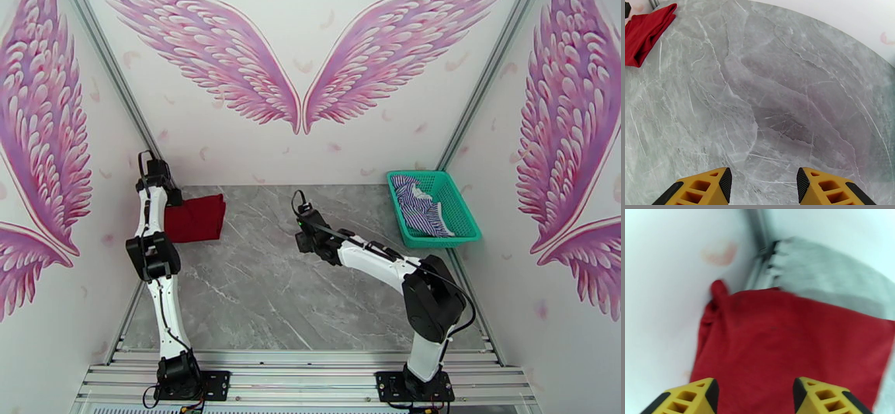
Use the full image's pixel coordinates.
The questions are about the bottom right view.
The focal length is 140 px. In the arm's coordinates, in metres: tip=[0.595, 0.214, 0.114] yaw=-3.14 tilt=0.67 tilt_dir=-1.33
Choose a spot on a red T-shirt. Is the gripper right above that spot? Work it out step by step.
Red T-shirt: at (794, 344)
Going straight down, the gripper lands at: (769, 365)
Gap right in the image ≈ 0.030 m
Gap up in the image ≈ 0.025 m
Image right, in the arm's axes = (cos(yaw), sin(yaw)) = (cos(-3.14), sin(-3.14)) = (-1.000, -0.002)
Image up, in the arm's axes = (-sin(yaw), cos(yaw)) = (0.002, -1.000)
Move = gap right * image right + gap up * image up = 0.030 * (-1.000, -0.002) + 0.025 * (0.002, -1.000) = (-0.030, -0.025) m
Goal = tip + move = (0.595, 0.214) + (-0.030, -0.025) = (0.565, 0.189) m
Distance to move = sqrt((-0.030)^2 + (-0.025)^2) = 0.039 m
Lined up (within 0.02 m)? 0.039 >= 0.02, so no
